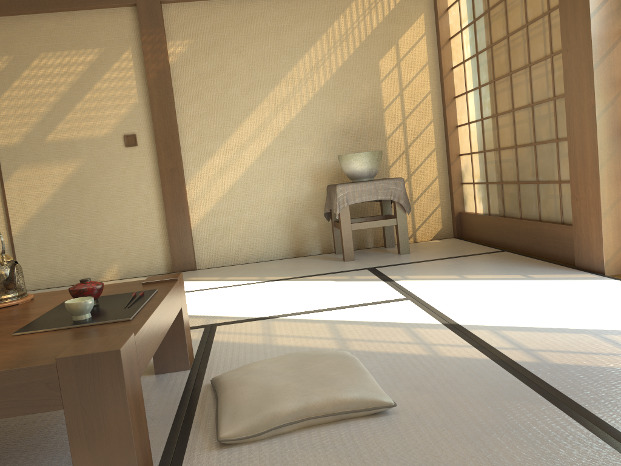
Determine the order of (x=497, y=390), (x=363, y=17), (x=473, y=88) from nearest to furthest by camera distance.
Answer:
1. (x=497, y=390)
2. (x=473, y=88)
3. (x=363, y=17)

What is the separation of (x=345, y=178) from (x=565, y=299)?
2594 mm

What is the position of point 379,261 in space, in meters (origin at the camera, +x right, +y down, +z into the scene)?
(0.51, 0.21, 3.97)

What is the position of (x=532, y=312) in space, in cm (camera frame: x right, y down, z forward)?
(93, 33, 225)

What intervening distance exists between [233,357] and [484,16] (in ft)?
10.5

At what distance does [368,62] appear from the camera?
15.3 ft

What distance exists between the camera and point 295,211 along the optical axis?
4.71m

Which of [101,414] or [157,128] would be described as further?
[157,128]

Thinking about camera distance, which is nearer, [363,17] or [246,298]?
[246,298]

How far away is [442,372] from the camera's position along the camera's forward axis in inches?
67.2

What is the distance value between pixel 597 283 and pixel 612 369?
1150 mm

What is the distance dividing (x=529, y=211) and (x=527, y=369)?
2.23m

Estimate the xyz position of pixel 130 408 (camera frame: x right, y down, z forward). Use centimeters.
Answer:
(-38, 37, 114)

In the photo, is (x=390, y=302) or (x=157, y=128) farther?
(x=157, y=128)

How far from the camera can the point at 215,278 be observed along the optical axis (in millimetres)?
4006

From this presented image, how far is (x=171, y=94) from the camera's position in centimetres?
444

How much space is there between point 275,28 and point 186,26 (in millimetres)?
741

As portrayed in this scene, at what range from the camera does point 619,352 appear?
171 centimetres

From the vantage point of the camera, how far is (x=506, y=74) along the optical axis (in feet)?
12.2

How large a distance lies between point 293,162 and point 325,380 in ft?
10.8

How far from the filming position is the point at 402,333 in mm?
2163

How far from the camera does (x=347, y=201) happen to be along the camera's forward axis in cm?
407

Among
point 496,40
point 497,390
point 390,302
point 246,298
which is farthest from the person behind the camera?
point 496,40
